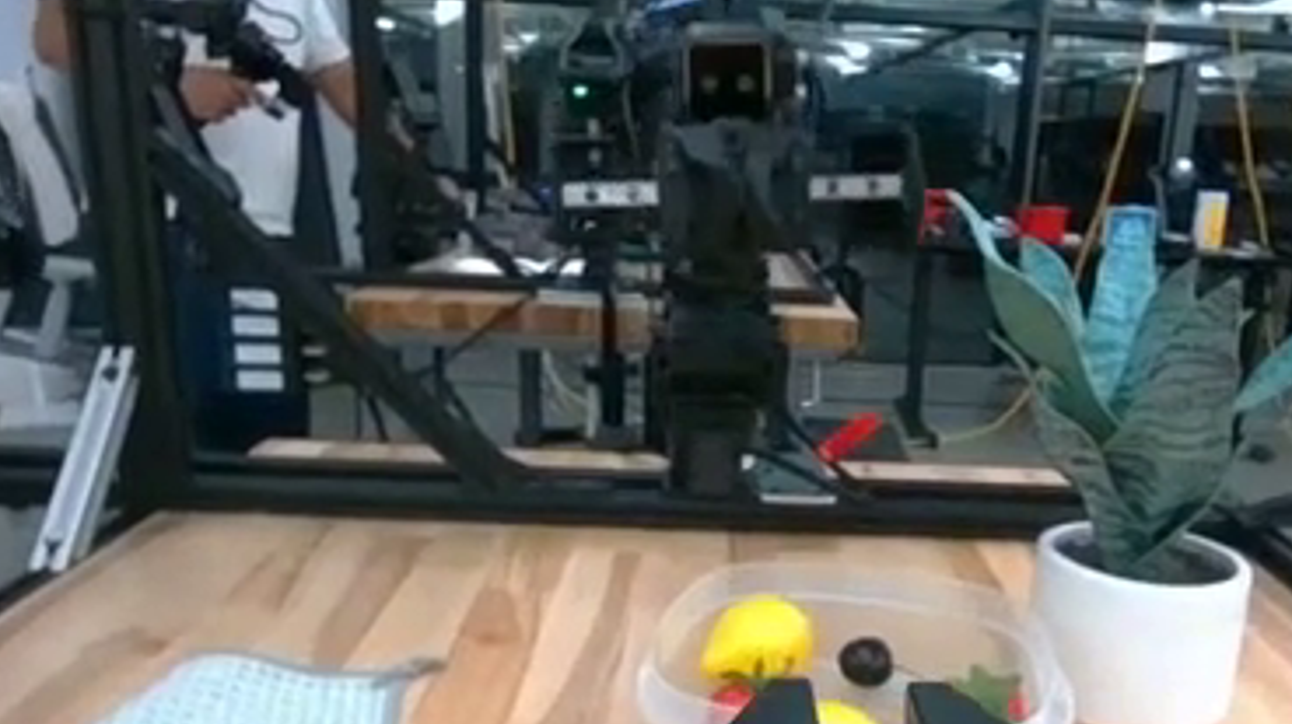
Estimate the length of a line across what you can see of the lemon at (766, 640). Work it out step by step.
Actual span ≈ 4.7 cm
Edges: (705, 640), (814, 640)
Span in the image = 814 − 705 = 109 px
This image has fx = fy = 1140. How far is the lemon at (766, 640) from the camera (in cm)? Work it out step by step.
Depth = focal length × actual span / span in the image = 1140 × 4.7 / 109 = 49.2 cm
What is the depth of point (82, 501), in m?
0.657
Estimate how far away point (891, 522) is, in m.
0.758
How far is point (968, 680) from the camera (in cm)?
48.5
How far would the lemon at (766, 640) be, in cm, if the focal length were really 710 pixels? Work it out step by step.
Depth = focal length × actual span / span in the image = 710 × 4.7 / 109 = 30.6 cm
